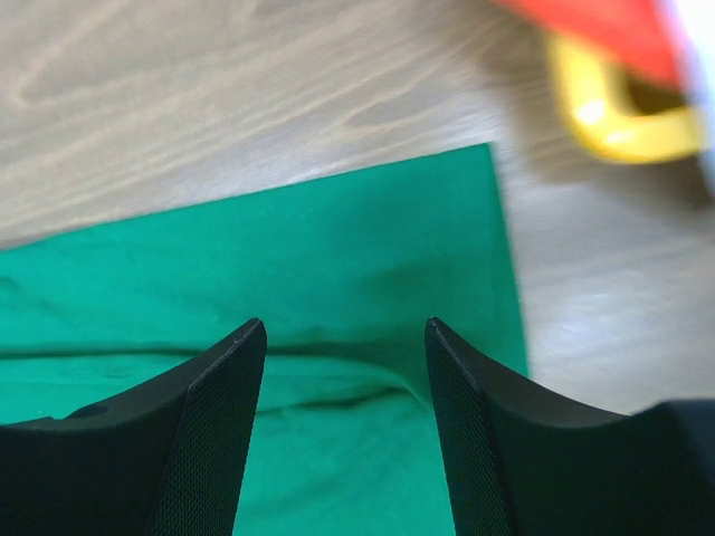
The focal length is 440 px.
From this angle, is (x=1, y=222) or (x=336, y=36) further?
(x=1, y=222)

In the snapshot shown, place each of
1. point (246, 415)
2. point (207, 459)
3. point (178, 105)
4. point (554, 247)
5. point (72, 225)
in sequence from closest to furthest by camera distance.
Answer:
point (207, 459)
point (246, 415)
point (554, 247)
point (178, 105)
point (72, 225)

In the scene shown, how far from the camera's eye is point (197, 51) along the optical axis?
0.644 ft

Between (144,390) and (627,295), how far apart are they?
6.92 inches

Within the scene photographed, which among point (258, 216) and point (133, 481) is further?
point (258, 216)

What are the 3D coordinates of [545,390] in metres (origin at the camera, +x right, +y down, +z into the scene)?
(0.037, 0.024, 0.087)

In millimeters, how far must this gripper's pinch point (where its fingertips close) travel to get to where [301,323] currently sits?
63

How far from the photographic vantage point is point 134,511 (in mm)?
66

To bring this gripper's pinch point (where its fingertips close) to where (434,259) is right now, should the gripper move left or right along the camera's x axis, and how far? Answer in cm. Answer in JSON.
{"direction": "right", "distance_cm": 3.8}

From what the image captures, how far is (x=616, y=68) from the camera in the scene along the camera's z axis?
11.0 cm

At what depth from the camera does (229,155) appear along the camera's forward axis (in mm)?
202

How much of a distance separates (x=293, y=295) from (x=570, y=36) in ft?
0.482

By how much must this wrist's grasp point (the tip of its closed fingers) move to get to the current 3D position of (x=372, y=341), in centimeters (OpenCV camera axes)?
(1.2, 1.3, 5.3)

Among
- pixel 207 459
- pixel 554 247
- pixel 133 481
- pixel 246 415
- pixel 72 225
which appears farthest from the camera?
pixel 72 225

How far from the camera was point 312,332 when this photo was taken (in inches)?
8.18

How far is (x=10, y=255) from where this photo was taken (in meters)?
0.236

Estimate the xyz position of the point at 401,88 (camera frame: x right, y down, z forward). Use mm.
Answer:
(17, -75, 180)

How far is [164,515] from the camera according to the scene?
7.4 cm

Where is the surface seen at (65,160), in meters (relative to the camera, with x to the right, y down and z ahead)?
(-0.151, -0.056, 0.221)

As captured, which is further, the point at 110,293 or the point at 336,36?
the point at 110,293

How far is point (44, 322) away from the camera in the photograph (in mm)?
239

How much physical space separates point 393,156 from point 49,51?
178 mm

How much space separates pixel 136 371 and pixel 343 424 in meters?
0.115

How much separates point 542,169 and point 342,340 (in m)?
0.113

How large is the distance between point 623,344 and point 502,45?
5.13 inches

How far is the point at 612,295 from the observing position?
0.580 ft

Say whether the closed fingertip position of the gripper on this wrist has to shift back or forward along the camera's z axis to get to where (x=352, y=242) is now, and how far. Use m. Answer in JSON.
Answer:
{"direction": "forward", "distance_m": 0.047}
